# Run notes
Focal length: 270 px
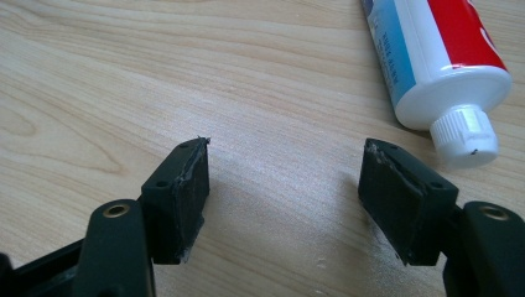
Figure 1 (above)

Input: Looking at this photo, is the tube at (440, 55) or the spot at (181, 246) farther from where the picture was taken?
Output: the tube at (440, 55)
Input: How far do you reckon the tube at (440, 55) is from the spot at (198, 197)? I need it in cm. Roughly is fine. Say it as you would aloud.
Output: ten centimetres
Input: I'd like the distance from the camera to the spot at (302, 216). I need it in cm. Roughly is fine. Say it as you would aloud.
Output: ten centimetres
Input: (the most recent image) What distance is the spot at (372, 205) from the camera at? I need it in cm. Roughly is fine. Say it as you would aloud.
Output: nine centimetres
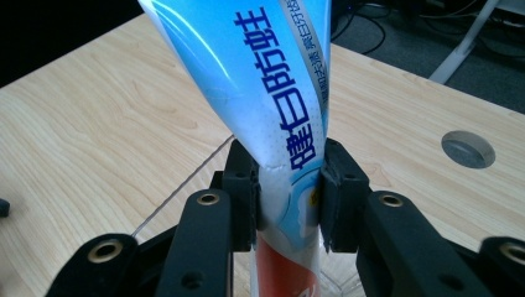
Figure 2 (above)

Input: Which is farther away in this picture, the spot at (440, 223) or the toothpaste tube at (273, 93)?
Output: the spot at (440, 223)
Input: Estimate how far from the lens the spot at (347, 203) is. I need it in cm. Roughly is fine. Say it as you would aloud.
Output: eight centimetres
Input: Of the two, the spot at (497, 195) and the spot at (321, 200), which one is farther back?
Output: the spot at (497, 195)
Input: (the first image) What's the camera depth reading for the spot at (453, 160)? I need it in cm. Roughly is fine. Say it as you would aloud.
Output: nine centimetres
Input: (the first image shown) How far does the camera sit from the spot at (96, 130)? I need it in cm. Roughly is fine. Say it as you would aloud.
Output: twelve centimetres
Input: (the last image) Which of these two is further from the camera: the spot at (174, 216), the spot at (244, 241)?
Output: the spot at (174, 216)
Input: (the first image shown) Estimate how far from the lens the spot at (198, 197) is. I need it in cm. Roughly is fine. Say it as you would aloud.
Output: eight centimetres
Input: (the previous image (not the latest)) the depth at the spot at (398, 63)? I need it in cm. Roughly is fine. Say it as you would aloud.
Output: eleven centimetres
